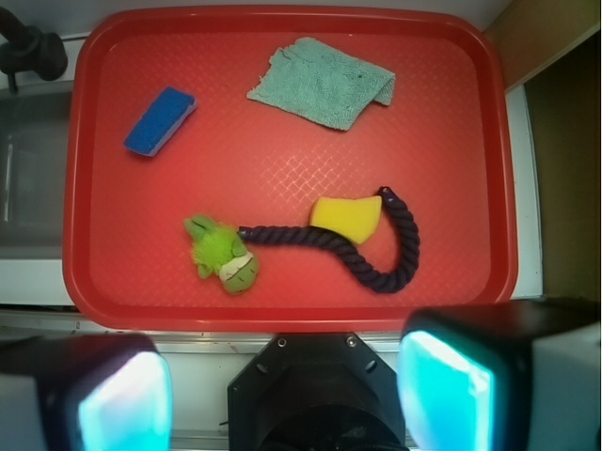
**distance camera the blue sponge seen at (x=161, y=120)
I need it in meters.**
0.27 meters

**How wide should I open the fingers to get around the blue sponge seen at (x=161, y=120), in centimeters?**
3 centimeters

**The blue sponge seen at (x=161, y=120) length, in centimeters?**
7 centimeters

